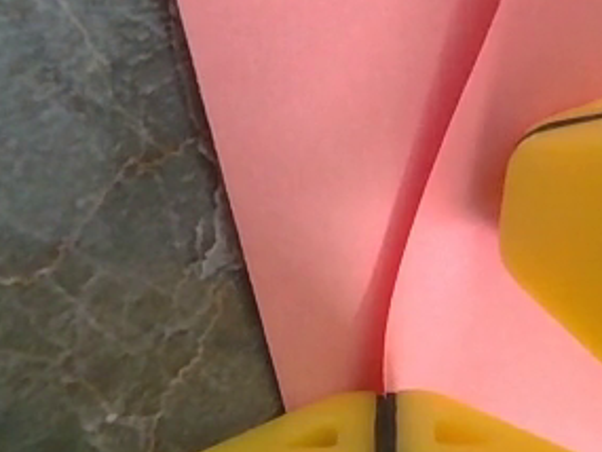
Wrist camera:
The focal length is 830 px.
Would you say the spot at pixel (144,64) lies more than 4 cm from where the camera is? Answer yes or no. -> yes
The spot at pixel (98,288): less than 4 cm from camera? Answer yes or no. -> no
Range to the spot at pixel (584,205)? Measure in centimeters. Number only. -> 8.0
Say how far the spot at pixel (584,205) is from the spot at pixel (81,419). Measure in centimeters. Number only. -> 5.0
What's the camera's distance to the spot at pixel (81,419)? Measure in centimeters. Number only. -> 7.6
Say the depth of the spot at pixel (134,167). Measure in centimeters. Number only. -> 7.3
Judging from the image, how far is the spot at pixel (543,250) from the spot at pixel (134,167)? Measure in centimeters. Number only. -> 4.2
